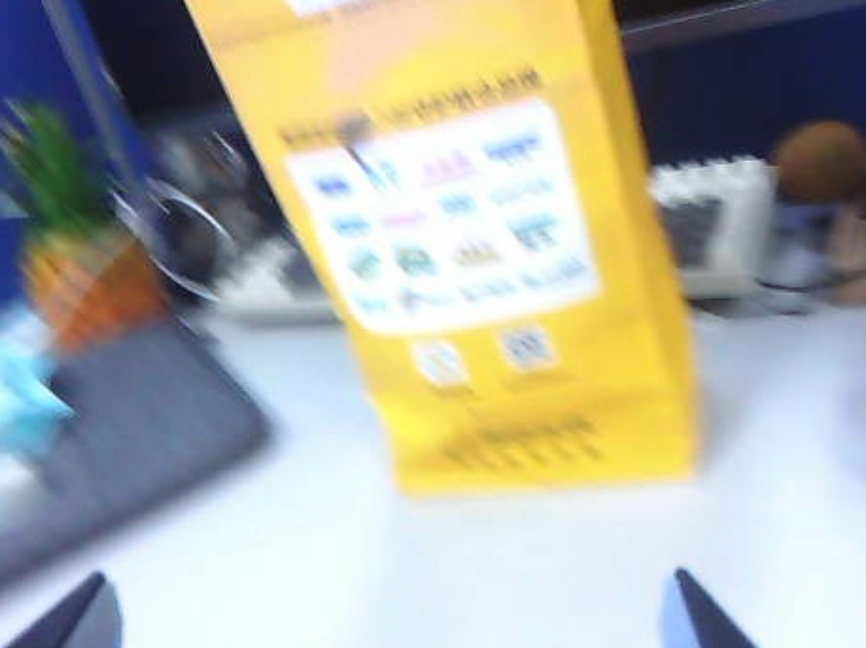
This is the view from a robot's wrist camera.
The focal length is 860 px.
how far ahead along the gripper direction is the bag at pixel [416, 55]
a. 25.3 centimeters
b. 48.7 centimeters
a

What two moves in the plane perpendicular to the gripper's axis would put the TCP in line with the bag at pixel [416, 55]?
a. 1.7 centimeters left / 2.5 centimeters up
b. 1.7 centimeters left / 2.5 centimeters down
b

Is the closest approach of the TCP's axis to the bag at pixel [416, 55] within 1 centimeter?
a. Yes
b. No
b

